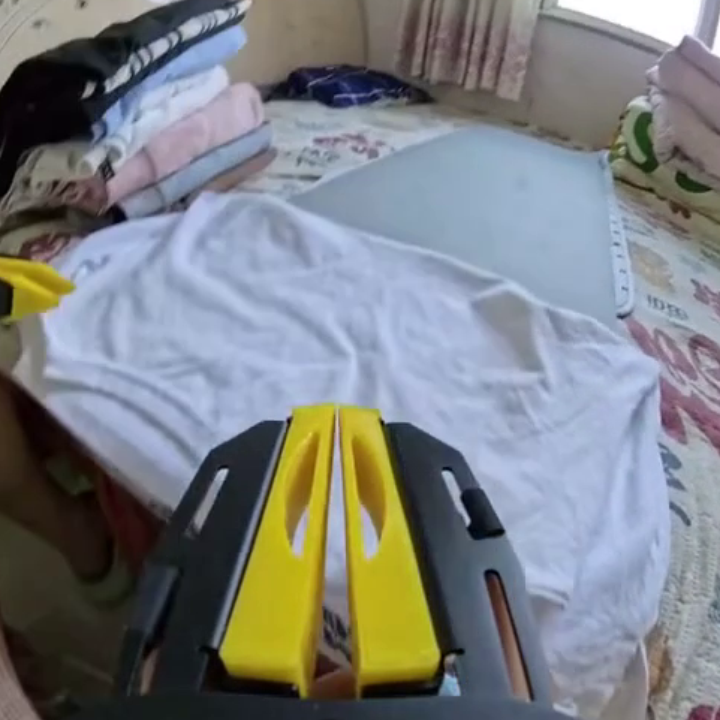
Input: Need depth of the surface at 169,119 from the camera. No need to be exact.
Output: ~82 cm
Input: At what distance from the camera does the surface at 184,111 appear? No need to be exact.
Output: ~86 cm
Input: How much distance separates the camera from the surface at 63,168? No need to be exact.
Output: ~65 cm
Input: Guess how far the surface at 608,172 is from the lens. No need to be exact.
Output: ~179 cm
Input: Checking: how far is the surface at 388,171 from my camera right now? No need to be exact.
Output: ~116 cm
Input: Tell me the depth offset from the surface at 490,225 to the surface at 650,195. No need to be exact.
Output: ~74 cm
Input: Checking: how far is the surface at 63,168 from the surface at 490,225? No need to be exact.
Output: ~91 cm
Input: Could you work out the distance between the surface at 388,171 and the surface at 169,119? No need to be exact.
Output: ~60 cm
